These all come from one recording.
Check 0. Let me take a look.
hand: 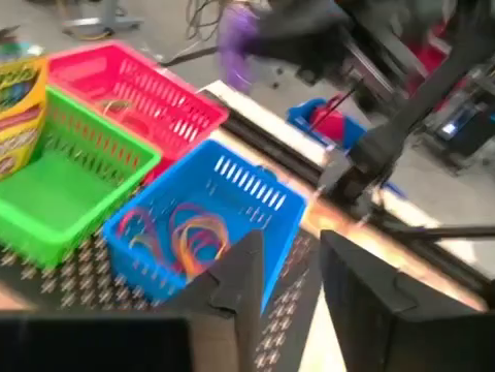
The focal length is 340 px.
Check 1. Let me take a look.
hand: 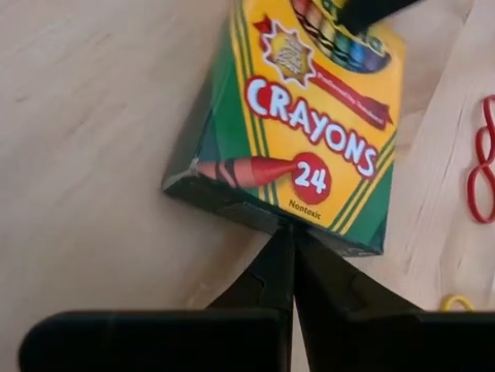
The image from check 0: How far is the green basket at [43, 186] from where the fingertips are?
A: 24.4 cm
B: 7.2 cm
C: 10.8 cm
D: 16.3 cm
A
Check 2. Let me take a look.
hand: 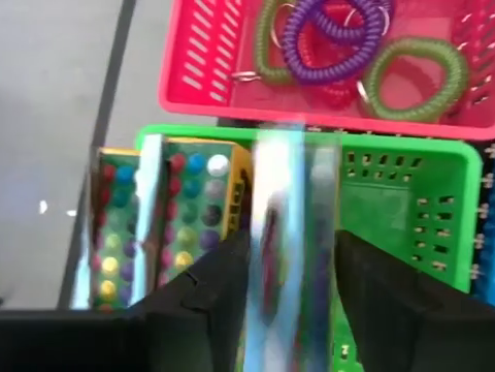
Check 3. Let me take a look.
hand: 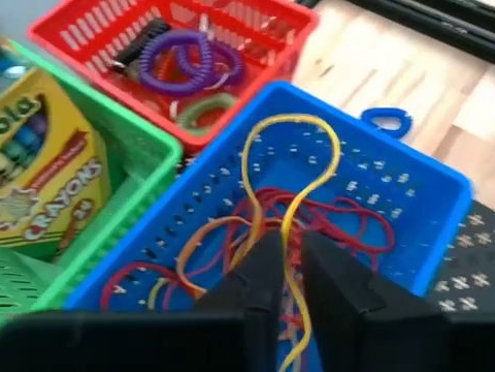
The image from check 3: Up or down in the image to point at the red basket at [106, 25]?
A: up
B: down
A
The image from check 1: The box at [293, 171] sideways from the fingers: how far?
Left: 0.1 cm
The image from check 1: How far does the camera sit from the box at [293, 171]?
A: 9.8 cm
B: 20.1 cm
A
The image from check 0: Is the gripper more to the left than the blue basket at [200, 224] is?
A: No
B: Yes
A
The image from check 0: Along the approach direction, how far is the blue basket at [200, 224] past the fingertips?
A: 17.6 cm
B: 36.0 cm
A
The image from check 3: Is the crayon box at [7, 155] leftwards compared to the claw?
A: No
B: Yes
B
